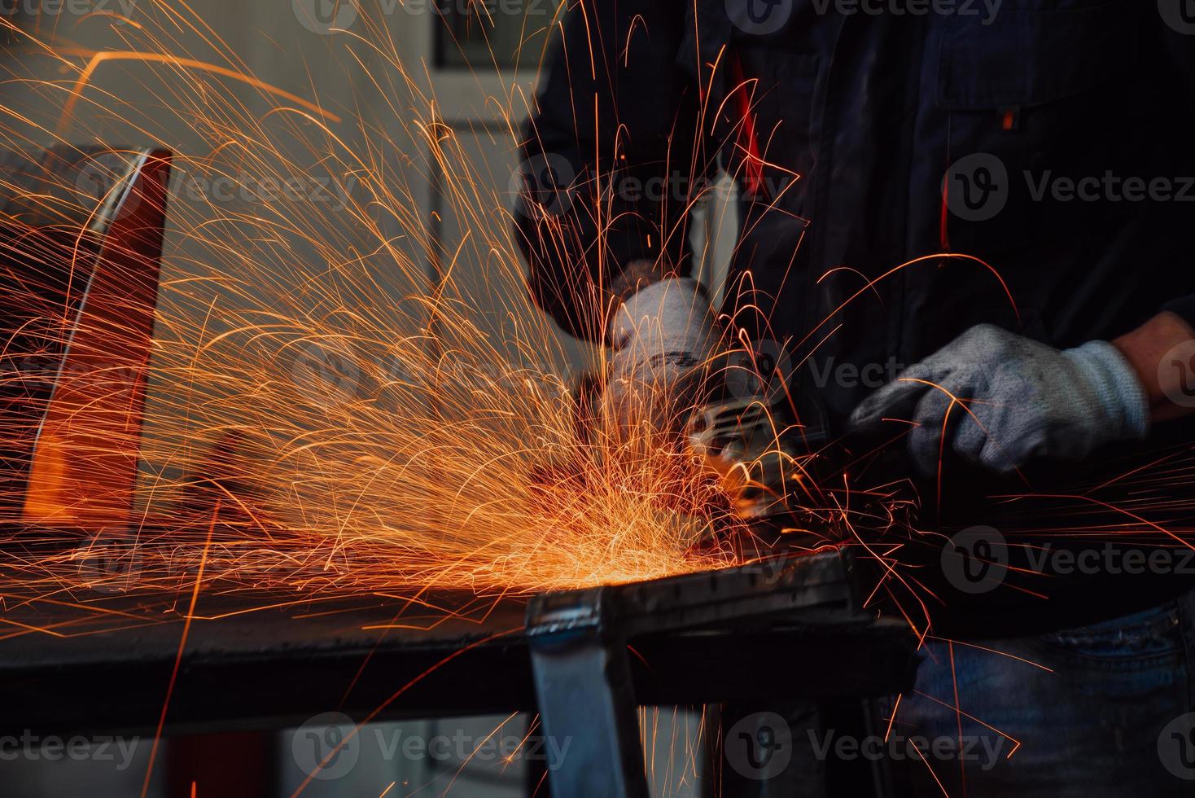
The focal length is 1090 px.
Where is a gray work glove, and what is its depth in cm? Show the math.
Location: (1013, 401)
Opposite edges: (855, 409), (1145, 396)
Size in pixels = √((1145 - 855)² + (409 - 396)²) = 290 px
Actual size ≈ 19.5 cm
Depth = focal length × actual size / size in pixels = 1090 × 19.5 / 290 = 73.3 cm
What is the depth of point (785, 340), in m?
0.873
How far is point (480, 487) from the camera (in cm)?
87.6
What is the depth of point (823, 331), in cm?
85.3
